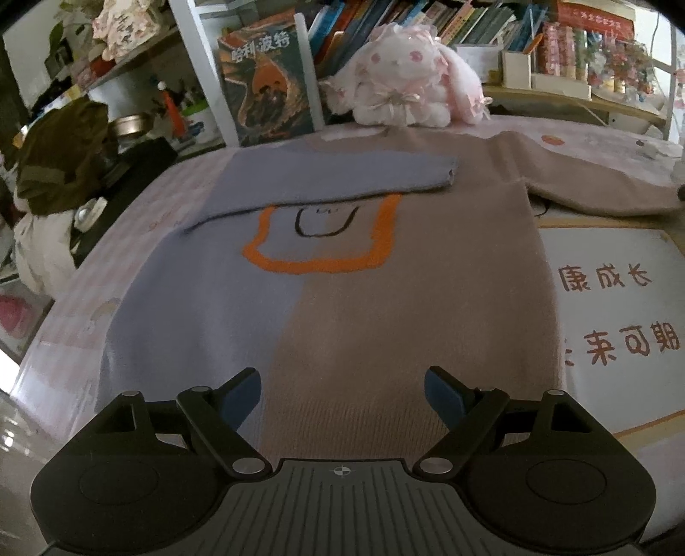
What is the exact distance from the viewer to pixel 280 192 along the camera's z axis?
336 mm

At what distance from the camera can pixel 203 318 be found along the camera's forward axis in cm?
23.6

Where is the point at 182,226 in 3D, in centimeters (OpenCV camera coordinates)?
(-20.1, -8.5, 35.7)

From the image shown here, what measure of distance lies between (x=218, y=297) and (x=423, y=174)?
0.228 meters

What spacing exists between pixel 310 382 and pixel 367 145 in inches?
13.12

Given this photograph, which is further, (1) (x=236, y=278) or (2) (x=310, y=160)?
(2) (x=310, y=160)

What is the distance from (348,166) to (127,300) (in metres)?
0.280

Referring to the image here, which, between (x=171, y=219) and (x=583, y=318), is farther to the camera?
(x=171, y=219)

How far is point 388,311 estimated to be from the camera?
0.209 metres

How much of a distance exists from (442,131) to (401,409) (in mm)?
406

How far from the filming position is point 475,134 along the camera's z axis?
1.274 ft

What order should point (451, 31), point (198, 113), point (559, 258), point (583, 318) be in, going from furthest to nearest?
point (198, 113) → point (451, 31) → point (559, 258) → point (583, 318)

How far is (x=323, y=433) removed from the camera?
161 millimetres

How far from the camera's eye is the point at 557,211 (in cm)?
25.1

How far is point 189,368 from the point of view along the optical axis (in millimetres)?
207

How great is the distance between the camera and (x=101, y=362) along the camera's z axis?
235mm

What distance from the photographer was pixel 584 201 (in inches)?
9.56

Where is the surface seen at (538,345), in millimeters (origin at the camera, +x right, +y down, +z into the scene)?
(117, 31, 165)

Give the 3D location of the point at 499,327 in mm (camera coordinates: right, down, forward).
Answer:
(96, 21, 181)

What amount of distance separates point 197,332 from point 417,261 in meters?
0.177

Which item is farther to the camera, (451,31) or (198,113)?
(198,113)

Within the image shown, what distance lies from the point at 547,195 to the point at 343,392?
0.260 metres

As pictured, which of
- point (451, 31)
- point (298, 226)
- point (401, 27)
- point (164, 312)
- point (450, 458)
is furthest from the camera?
point (451, 31)
